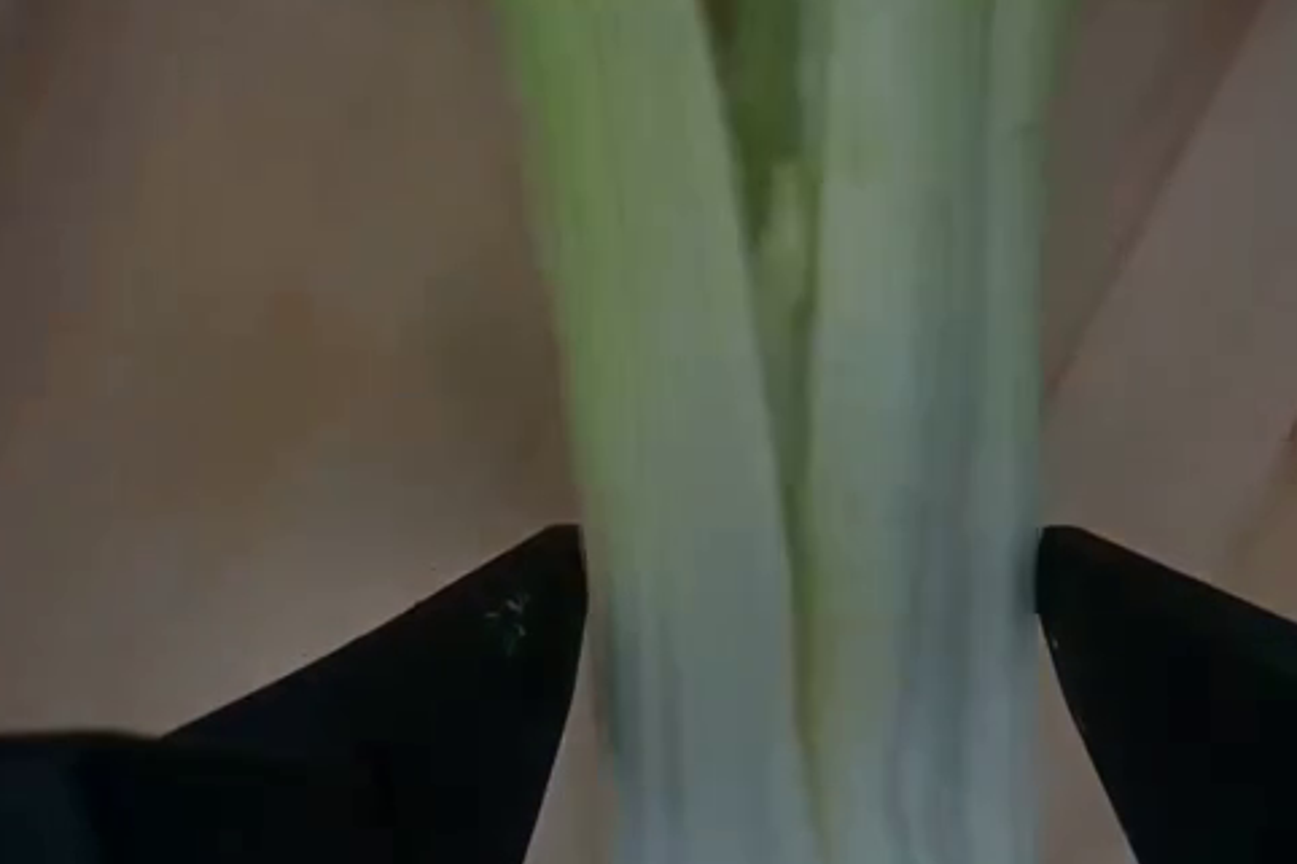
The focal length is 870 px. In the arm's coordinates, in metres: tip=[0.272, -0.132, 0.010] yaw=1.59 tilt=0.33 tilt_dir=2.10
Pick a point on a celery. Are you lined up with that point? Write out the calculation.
Celery: pixel (792, 410)
Spot straight below the gripper: (823, 569)
Error right in the image ≈ -0.005 m
Error up in the image ≈ 0.021 m
Image right, in the arm's axes = (cos(yaw), sin(yaw)) = (cos(1.59), sin(1.59)) = (-0.019, 1.000)
Image up, in the arm's axes = (-sin(yaw), cos(yaw)) = (-1.000, -0.019)
Move = error right × image right + error up × image up = -0.005 × (-0.019, 1.000) + 0.021 × (-1.000, -0.019) = (-0.021, -0.005) m
New position = tip + move = (0.272, -0.132) + (-0.021, -0.005) = (0.251, -0.137) m
Length of the move = √((-0.021)² + (-0.005)²) = 0.022 m
Lined up (within 0.02 m)? 0.022 ≥ 0.02, so no
